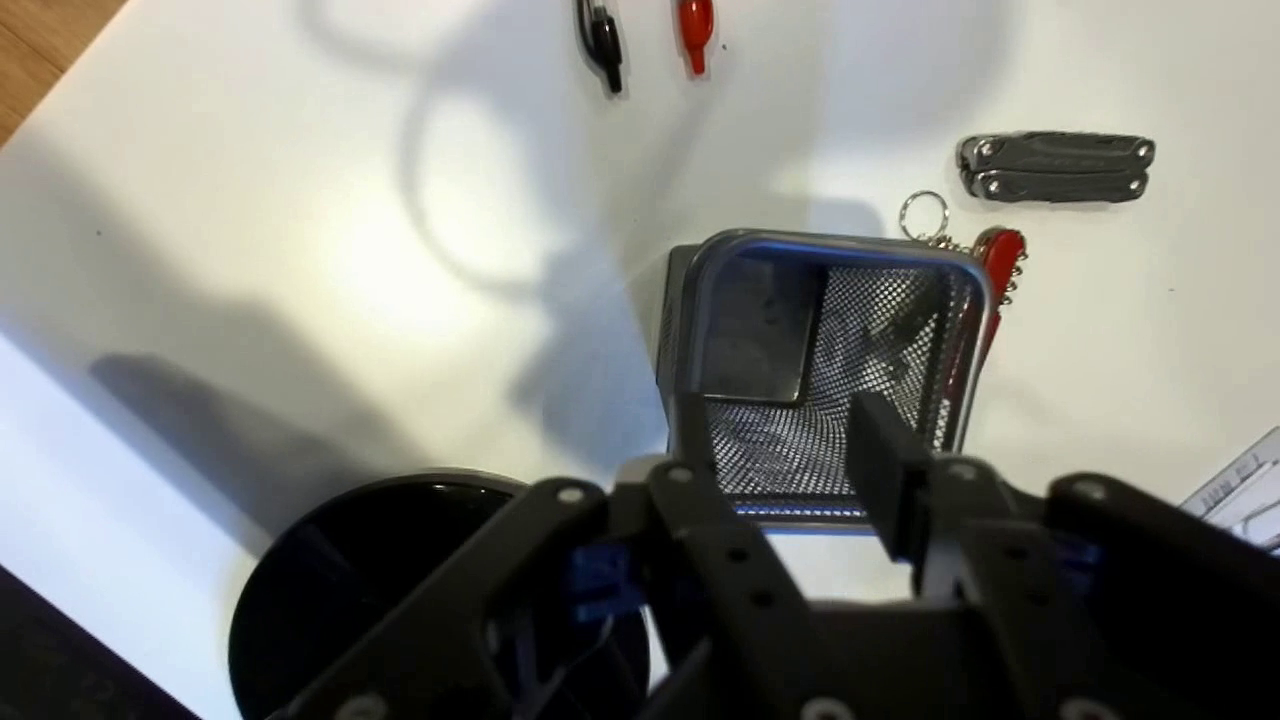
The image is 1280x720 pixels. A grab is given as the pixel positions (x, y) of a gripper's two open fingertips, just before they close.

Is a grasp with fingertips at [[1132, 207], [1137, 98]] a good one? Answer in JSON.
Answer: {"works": false, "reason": "off_balance"}

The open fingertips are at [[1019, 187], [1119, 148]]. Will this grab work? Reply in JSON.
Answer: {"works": false, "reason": "too_narrow"}

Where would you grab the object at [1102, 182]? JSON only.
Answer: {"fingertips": [[1039, 223], [1057, 110]]}

